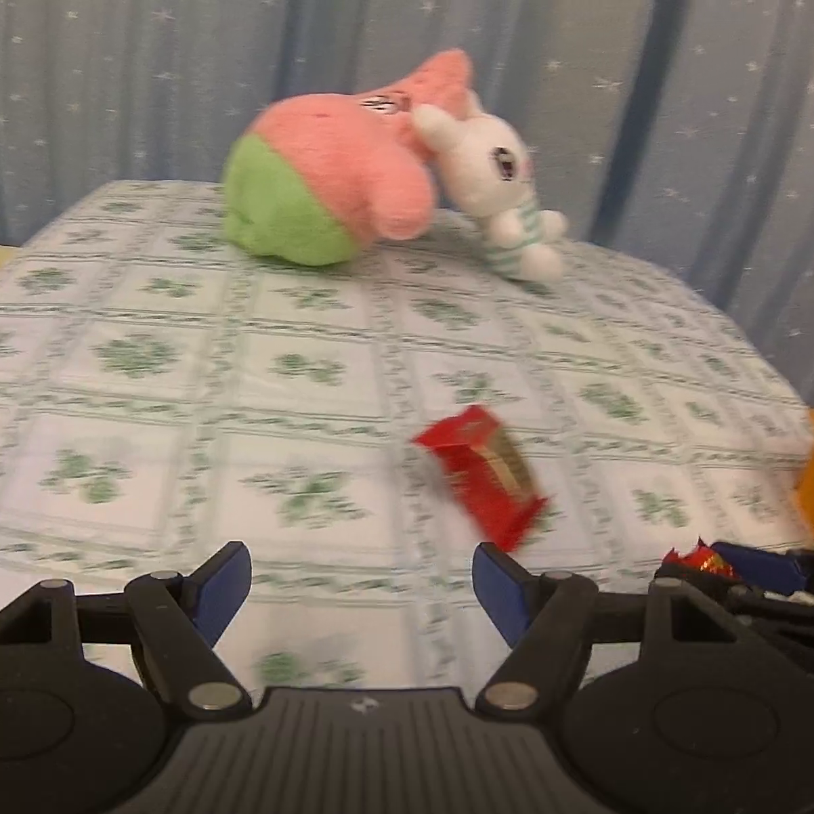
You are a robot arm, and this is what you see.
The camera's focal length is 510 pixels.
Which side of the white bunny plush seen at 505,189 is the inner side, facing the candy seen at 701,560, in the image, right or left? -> Right
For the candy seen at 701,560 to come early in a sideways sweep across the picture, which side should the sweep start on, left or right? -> Right
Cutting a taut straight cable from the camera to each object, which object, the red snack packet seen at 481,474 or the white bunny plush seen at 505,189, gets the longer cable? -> The white bunny plush
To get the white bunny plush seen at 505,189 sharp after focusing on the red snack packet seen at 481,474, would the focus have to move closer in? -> No
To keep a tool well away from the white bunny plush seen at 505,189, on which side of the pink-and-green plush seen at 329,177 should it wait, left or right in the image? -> Left
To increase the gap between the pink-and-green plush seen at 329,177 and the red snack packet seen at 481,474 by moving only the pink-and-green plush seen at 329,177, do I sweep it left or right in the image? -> Left
